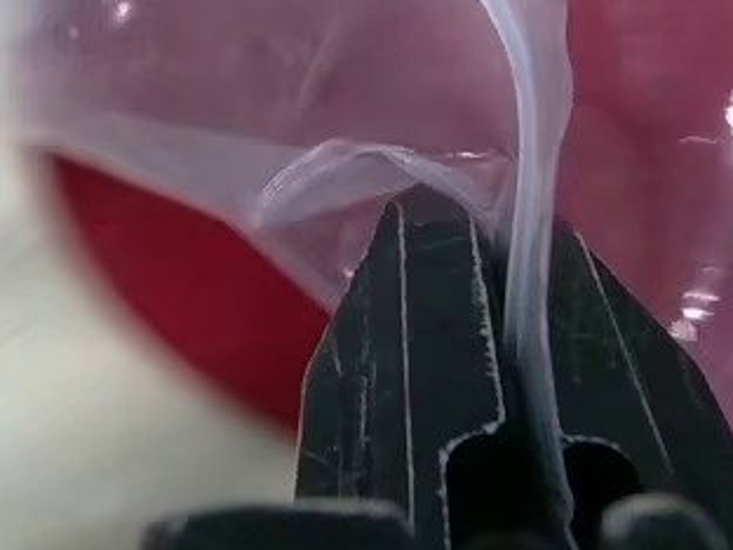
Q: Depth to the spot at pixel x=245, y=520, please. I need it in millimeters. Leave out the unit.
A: 64
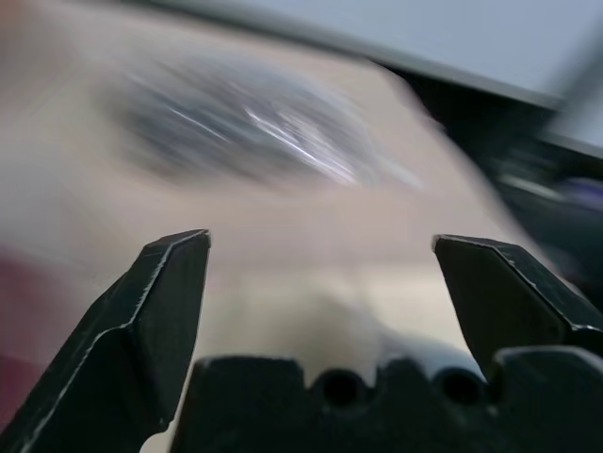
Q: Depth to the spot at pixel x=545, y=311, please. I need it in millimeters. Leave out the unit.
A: 63
